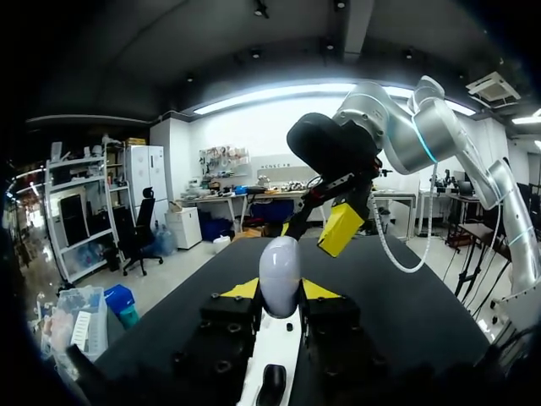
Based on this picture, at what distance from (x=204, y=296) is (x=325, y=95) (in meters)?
3.486

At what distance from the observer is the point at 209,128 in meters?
3.296

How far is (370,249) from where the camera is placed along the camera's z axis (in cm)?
55.7

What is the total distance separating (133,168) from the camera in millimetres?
2173

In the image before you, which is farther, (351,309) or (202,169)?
(202,169)

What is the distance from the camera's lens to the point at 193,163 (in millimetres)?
3482

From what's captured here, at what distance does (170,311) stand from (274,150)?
311.7cm

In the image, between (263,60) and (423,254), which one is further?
(263,60)

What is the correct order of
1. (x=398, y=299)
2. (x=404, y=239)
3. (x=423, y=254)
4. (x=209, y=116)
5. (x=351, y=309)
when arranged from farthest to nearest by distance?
(x=209, y=116)
(x=404, y=239)
(x=423, y=254)
(x=398, y=299)
(x=351, y=309)

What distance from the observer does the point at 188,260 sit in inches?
84.39

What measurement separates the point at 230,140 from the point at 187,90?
160.1 cm

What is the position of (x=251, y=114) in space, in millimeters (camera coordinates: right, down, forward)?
(-612, -1917, 3072)

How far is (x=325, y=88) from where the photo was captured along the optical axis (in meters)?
2.321

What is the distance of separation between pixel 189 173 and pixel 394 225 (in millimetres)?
4239

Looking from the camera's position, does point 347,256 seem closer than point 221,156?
Yes

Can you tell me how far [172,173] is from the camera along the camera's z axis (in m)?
2.993

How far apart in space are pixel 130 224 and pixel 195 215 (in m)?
1.211

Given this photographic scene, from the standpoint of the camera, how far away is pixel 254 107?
3038 millimetres

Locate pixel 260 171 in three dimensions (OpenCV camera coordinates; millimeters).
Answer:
(-403, -761, 3191)

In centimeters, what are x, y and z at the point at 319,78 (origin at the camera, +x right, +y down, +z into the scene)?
(59.1, -219.7, 226.2)

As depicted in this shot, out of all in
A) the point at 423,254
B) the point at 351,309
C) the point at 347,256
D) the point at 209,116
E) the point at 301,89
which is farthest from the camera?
the point at 209,116

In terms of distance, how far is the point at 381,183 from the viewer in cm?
265.2

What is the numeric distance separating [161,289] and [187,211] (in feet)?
4.408
